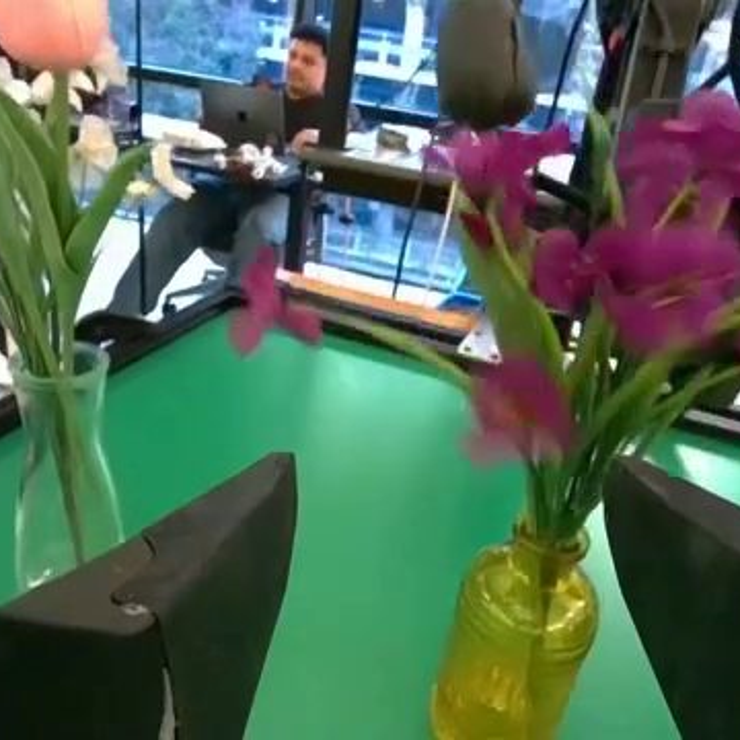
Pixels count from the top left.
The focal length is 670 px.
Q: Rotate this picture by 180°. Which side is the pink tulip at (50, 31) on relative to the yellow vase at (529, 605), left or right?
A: right
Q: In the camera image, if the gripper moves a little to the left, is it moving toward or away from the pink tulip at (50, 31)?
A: toward
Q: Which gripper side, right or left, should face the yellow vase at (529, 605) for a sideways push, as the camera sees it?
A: right
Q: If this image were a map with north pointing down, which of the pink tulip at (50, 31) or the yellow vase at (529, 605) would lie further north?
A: the yellow vase
